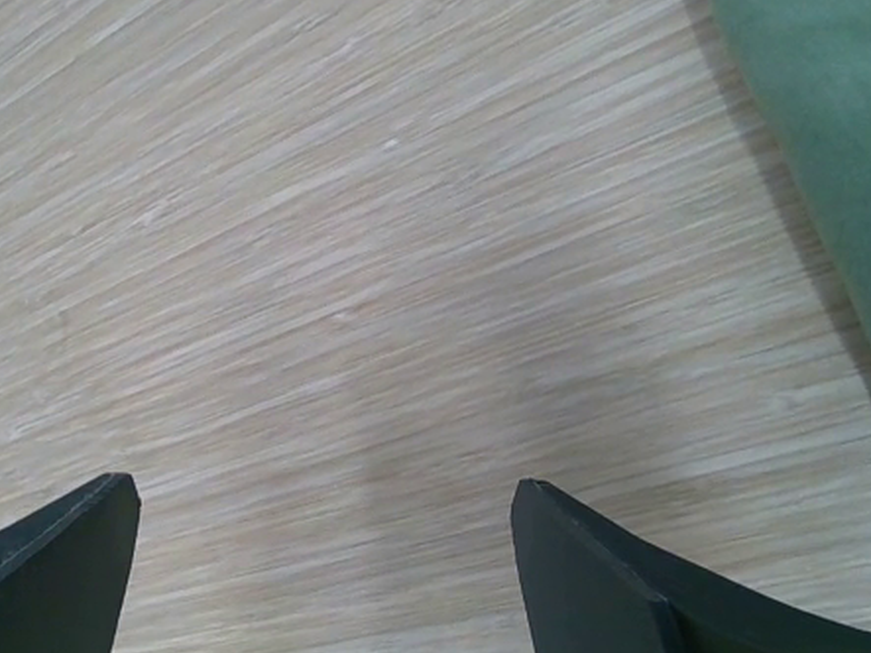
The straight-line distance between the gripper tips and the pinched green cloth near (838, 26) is 6 in.
